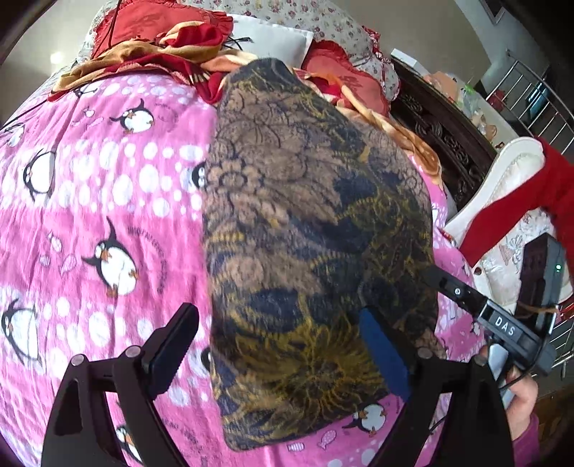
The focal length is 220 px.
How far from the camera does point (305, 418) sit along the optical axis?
0.307 ft

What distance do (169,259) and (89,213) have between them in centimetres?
8.3

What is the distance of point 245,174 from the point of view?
0.419 ft

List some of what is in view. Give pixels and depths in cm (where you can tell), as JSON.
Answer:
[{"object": "white pillow", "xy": [276, 39]}, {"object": "folded garment", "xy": [316, 229], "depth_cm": 12.8}, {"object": "pink bedspread", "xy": [90, 201], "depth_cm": 12.7}]

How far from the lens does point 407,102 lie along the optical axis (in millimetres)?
876

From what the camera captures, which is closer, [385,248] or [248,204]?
[248,204]

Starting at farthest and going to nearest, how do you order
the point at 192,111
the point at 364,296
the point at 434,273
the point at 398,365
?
the point at 192,111 > the point at 434,273 > the point at 364,296 > the point at 398,365

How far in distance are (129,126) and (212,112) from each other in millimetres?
88

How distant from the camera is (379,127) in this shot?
296mm

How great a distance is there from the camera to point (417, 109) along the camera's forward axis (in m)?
0.835

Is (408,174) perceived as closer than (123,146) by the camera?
No

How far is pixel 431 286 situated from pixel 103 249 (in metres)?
0.275

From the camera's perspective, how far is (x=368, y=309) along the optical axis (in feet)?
0.323

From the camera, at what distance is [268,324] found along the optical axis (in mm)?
108

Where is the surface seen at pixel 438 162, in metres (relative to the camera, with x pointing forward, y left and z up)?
(0.434, -0.423, 0.219)

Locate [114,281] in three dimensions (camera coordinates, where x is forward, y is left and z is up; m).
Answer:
(0.129, 0.120, -0.026)

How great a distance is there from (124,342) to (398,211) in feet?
0.773

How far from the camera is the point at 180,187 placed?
156 mm
